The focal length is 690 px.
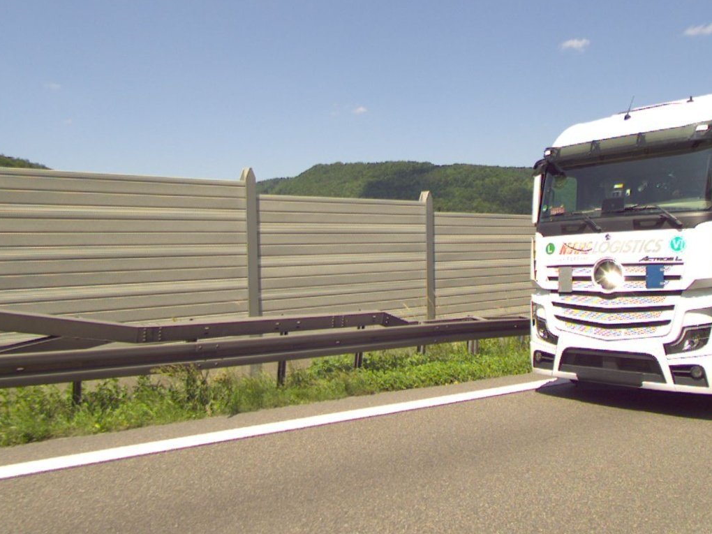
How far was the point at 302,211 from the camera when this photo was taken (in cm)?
1122

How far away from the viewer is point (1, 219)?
827cm

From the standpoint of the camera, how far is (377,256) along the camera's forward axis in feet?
40.5

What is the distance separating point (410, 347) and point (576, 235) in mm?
3471

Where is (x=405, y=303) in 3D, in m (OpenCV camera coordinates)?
(0.88, 0.62, 12.37)

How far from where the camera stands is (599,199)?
1001 centimetres

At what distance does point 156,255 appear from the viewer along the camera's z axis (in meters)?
9.53

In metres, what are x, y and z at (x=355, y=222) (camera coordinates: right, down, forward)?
(-0.02, -0.74, 11.98)

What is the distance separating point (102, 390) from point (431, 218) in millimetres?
7349

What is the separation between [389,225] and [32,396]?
7.05 meters

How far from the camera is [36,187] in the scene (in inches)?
335

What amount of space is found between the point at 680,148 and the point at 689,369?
2.66 m

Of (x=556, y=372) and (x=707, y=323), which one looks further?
(x=556, y=372)

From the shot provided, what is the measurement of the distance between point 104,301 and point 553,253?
232 inches

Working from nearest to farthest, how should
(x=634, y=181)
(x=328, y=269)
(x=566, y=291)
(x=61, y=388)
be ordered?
1. (x=61, y=388)
2. (x=566, y=291)
3. (x=634, y=181)
4. (x=328, y=269)

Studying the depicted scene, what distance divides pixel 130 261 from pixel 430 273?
5.93 metres

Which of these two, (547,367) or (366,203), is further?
(366,203)

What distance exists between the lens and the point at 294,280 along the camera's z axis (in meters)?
11.1

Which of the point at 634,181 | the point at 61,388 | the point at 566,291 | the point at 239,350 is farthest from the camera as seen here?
the point at 634,181

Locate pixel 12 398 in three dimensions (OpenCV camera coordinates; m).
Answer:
(-3.46, 1.27, 6.88)

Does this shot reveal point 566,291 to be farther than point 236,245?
No

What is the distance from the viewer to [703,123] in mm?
7806

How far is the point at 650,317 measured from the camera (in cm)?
797
